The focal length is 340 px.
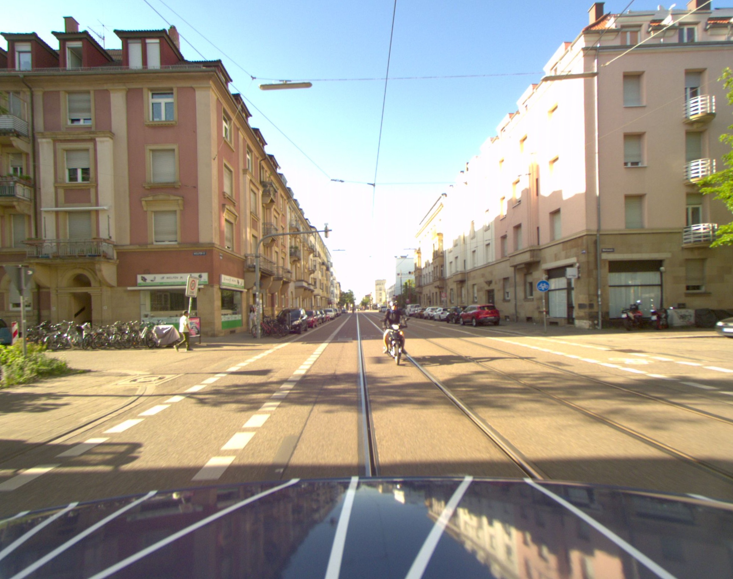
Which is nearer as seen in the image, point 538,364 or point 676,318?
point 538,364

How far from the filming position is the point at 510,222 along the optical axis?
85.3 feet

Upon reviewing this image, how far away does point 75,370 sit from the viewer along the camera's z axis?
1032cm

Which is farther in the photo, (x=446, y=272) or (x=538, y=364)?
(x=446, y=272)

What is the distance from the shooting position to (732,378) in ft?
23.4

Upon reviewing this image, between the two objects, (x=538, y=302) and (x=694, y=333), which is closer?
(x=694, y=333)

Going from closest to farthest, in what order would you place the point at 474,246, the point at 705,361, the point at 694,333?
the point at 705,361 < the point at 694,333 < the point at 474,246

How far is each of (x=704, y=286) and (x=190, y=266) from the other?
2761 cm

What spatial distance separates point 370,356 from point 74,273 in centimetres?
1710

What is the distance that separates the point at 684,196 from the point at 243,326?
2616 centimetres

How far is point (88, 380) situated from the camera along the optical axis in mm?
8313

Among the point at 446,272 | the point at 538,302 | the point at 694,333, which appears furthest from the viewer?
the point at 446,272

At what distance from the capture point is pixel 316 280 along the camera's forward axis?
60.2 m

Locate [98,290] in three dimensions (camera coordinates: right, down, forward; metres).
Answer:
(-14.19, 0.06, 17.35)

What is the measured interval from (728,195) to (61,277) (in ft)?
108

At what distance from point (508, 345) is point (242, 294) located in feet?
54.6

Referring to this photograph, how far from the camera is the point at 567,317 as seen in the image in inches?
806

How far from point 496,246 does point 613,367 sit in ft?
75.5

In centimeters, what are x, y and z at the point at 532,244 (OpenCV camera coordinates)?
(1104, -293, 2307)

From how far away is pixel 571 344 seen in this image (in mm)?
12732

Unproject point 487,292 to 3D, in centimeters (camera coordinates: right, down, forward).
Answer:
(1160, 32, 3281)

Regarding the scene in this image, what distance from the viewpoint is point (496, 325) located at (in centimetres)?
2414

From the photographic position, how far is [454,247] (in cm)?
4085
